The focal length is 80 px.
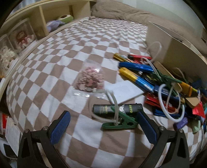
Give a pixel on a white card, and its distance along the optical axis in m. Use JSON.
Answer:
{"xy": [124, 90], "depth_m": 0.137}

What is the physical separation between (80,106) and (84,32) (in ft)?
1.276

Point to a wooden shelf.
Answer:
[38,25]

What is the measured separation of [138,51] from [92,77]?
0.208m

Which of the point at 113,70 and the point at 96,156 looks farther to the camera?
the point at 113,70

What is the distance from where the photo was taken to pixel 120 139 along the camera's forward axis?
0.092 m

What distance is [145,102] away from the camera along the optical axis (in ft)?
0.396

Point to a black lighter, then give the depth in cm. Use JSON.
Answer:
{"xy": [101, 109], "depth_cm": 10.7}

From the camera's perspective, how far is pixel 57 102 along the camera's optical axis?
119 mm

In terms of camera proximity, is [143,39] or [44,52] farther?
[143,39]

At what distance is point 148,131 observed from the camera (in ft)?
0.231

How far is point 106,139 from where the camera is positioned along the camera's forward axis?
92mm

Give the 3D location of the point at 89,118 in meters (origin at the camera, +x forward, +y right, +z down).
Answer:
(0.108, -0.020, 0.044)

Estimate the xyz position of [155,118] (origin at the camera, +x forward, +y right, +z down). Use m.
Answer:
(0.111, 0.093, 0.053)

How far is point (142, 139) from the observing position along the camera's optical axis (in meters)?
0.091

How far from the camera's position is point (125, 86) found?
5.61 inches

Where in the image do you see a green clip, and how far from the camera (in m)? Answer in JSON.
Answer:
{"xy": [120, 123], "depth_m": 0.100}

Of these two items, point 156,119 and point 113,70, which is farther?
point 113,70

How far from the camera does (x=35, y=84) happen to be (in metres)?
0.143

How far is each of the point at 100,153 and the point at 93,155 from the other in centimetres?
1.0

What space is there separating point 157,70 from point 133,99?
9.6 cm
